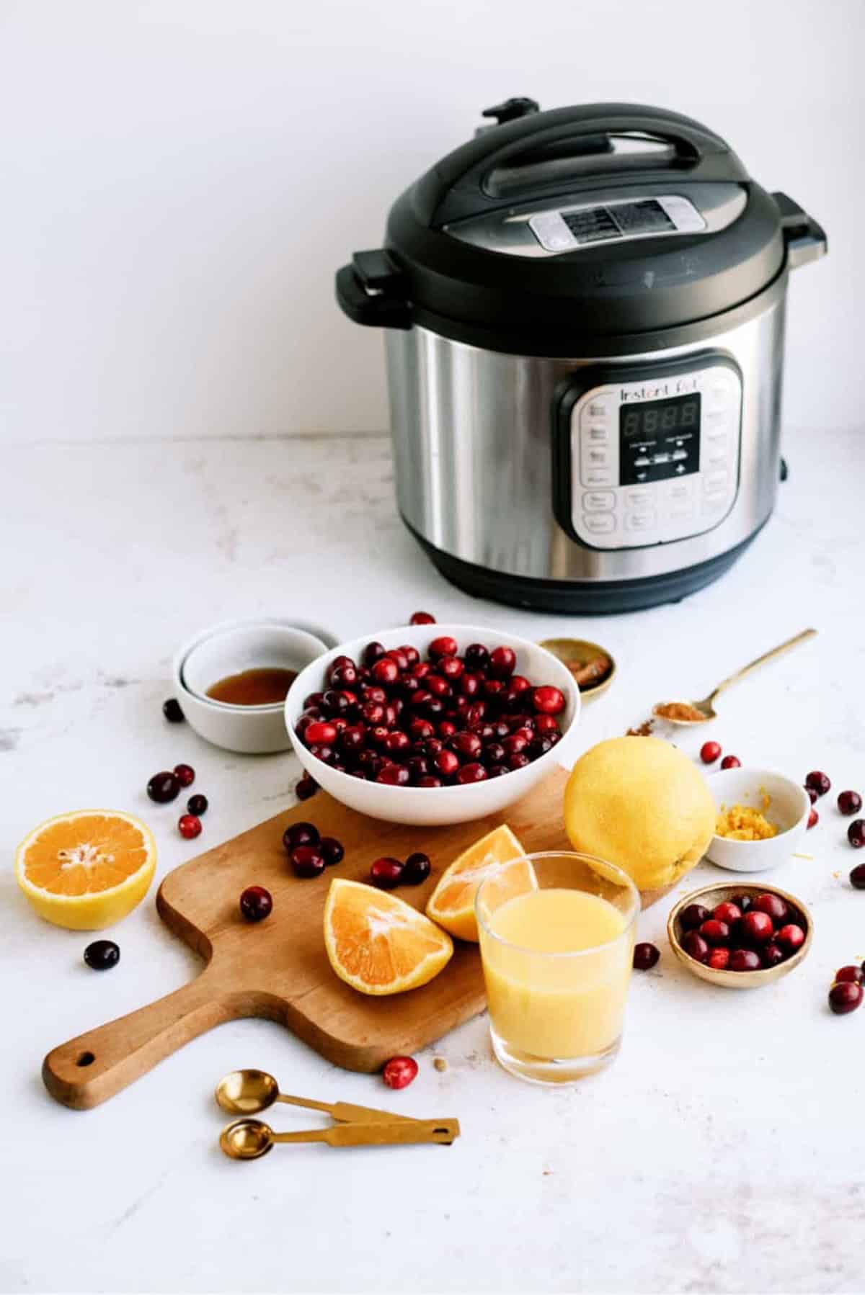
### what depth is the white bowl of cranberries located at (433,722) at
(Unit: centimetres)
About 138.2 cm from the camera.

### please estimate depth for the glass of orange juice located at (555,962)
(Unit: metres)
About 1.164 m.

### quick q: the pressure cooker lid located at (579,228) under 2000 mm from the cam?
Yes.

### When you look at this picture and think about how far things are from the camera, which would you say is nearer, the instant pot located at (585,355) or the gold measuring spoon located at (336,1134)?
The gold measuring spoon.

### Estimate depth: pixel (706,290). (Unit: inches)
Around 55.6 in.

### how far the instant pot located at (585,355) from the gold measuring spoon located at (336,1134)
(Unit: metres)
Estimated: 0.511 m.

